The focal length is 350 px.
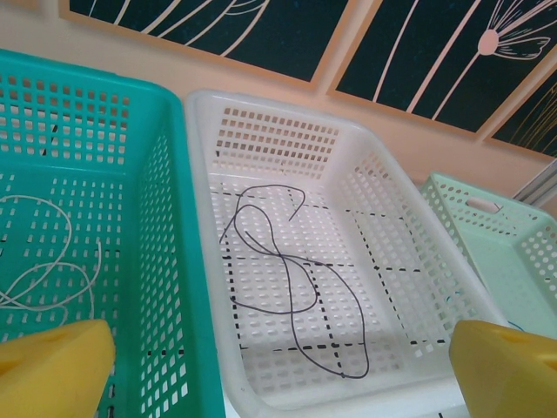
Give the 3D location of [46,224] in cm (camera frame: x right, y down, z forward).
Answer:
(-21.6, 1.2, 32.0)

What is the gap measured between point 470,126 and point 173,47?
1.705 feet

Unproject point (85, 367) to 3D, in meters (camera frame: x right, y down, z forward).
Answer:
(-0.046, 0.038, 0.083)

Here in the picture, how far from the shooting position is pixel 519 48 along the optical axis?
51.9 cm

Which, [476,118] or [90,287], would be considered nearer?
[90,287]

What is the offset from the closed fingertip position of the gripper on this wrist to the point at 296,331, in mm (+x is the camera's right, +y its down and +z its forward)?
(18, 84, 243)

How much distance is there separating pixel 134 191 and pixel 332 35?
0.323 meters

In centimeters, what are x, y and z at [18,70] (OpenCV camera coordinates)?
(-23.2, -12.6, 30.6)

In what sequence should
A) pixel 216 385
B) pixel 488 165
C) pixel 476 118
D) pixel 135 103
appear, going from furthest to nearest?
1. pixel 488 165
2. pixel 476 118
3. pixel 135 103
4. pixel 216 385

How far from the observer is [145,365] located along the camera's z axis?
0.811 ft

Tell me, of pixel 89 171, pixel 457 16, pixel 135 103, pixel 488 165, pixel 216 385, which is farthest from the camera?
pixel 488 165

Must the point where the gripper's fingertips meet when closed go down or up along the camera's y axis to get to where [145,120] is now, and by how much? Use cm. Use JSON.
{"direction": "up", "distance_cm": 13.0}

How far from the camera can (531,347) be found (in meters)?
0.074

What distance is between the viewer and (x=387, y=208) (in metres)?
0.429

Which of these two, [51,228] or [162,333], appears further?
[51,228]

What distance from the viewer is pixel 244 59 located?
45.9 cm

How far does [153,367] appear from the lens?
23.3 centimetres

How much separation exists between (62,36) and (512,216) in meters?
0.704

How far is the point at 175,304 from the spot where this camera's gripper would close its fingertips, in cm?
15.1

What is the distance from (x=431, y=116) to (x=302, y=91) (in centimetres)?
24.0

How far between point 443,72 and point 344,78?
160mm

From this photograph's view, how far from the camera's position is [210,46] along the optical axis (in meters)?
0.439

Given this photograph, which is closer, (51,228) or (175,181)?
(175,181)

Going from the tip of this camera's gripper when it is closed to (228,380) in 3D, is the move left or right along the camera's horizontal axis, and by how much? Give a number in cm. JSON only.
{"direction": "left", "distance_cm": 2.8}

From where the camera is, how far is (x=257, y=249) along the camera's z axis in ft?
1.276

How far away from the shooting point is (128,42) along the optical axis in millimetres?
418

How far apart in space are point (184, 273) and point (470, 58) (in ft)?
1.752
